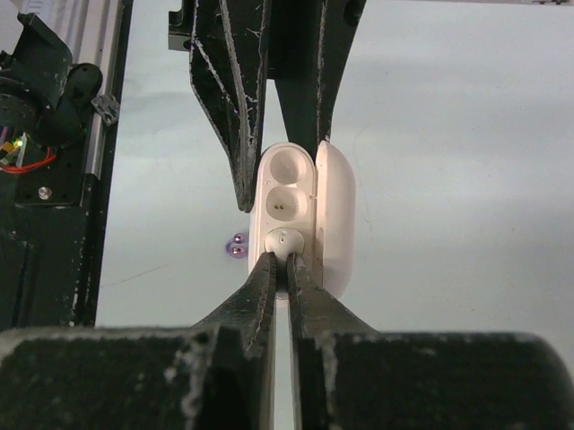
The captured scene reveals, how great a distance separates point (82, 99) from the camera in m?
0.480

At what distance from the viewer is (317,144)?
0.515 feet

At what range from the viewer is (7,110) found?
0.365 meters

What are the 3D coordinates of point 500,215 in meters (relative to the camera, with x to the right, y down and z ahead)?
(0.270, 0.001, 0.488)

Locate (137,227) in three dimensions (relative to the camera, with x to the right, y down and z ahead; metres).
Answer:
(-0.173, 0.015, 0.445)

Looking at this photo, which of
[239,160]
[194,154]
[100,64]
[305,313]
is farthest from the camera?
[100,64]

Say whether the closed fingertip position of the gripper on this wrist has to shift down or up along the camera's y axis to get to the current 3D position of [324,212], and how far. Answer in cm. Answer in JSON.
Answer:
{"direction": "up", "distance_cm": 1.9}

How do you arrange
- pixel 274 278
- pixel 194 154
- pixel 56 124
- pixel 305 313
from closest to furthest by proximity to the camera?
pixel 305 313 < pixel 274 278 < pixel 56 124 < pixel 194 154

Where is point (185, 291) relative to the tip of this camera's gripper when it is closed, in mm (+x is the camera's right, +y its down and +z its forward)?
(-111, 67, 274)

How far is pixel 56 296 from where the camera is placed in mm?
408

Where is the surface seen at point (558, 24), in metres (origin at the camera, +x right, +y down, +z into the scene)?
(0.436, -0.306, 0.616)

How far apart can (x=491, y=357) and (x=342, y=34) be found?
0.143m

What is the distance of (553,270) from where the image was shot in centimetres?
46.8

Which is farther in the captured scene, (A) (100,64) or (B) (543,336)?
(A) (100,64)

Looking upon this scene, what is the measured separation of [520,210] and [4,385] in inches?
22.21

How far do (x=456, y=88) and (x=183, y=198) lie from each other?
0.412 m

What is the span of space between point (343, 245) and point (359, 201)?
34.4 centimetres

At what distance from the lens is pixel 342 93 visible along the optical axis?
534mm

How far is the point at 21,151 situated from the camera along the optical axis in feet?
1.519

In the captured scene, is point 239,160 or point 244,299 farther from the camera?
point 239,160

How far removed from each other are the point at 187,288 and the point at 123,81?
0.974 feet

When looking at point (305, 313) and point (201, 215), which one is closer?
point (305, 313)

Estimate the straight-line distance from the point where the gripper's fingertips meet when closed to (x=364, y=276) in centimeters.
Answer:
31.4

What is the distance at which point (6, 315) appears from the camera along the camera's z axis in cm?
39.6

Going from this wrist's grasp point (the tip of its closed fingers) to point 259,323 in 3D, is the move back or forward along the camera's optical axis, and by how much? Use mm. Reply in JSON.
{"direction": "back", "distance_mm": 68}

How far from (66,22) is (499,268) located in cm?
66.1

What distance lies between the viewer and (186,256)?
0.437 meters
